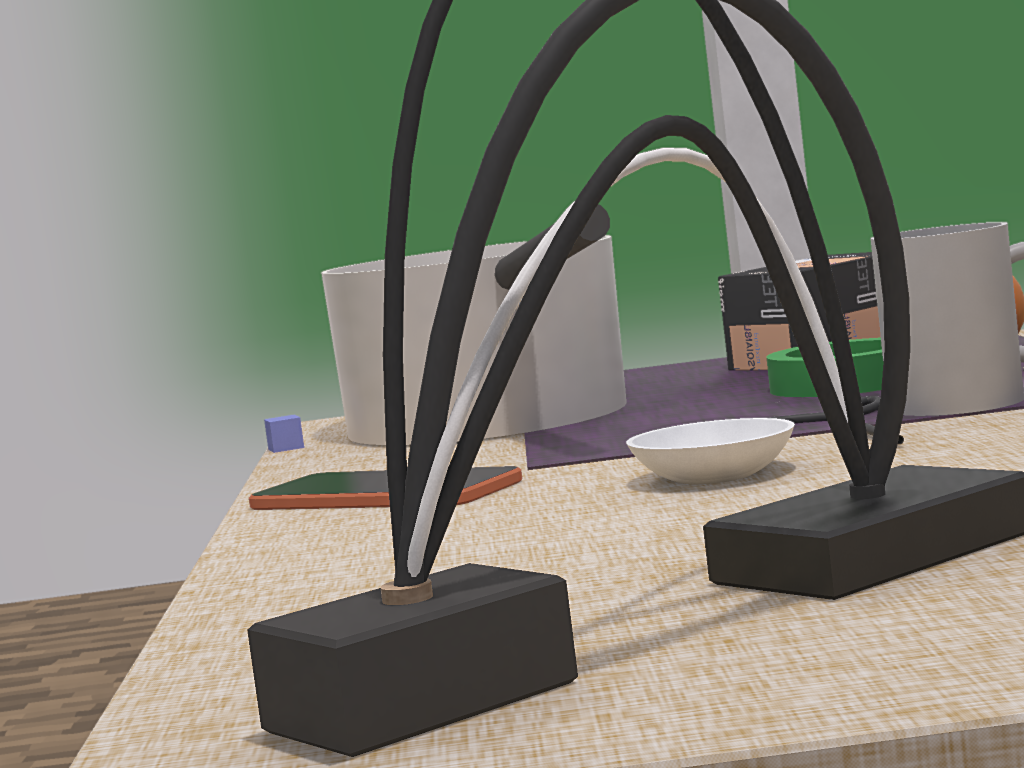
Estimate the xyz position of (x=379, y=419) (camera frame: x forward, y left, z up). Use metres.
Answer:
(1.290, 0.087, -0.023)

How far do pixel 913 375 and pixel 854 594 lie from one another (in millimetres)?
420

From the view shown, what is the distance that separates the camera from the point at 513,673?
0.639 metres

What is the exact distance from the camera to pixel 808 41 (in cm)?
71.8

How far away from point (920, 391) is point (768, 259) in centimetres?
42.1

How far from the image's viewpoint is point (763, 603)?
73.5cm

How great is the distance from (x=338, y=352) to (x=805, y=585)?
25.12 inches

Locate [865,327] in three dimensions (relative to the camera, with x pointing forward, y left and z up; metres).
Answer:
(1.456, -0.262, 0.042)

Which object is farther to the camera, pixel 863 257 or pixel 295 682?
pixel 863 257

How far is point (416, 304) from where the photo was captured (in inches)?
49.51

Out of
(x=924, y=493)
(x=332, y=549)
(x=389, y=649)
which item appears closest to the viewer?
(x=389, y=649)

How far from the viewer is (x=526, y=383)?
1.264m

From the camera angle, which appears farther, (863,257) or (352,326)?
(863,257)

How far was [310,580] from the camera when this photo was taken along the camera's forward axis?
884mm

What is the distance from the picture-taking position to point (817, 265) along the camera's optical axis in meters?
0.762

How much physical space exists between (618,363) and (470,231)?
2.260 ft

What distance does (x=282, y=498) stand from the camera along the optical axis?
108.9cm
